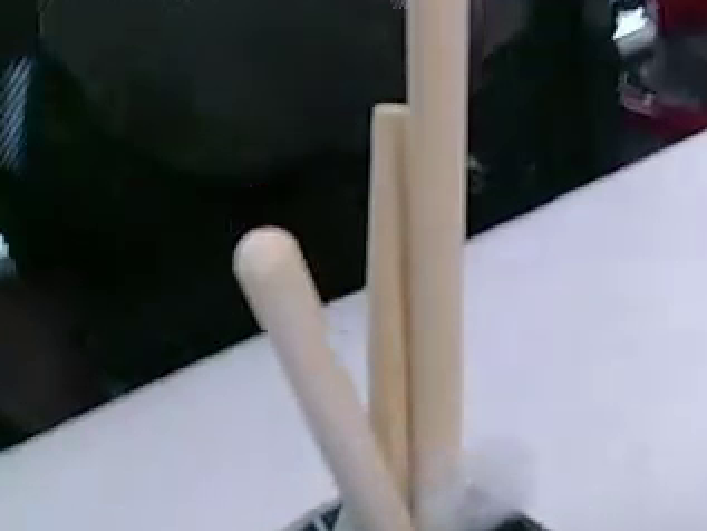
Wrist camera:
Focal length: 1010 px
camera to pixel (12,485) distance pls 44.2 cm
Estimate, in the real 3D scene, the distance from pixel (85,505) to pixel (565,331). 21.2 cm
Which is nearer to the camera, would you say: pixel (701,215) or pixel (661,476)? pixel (661,476)
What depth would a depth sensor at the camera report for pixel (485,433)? 39.6 cm
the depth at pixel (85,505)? 42.6 cm
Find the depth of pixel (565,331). 41.1 cm
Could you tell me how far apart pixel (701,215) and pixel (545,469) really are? 13.3 cm
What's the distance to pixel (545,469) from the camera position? 38.1 cm
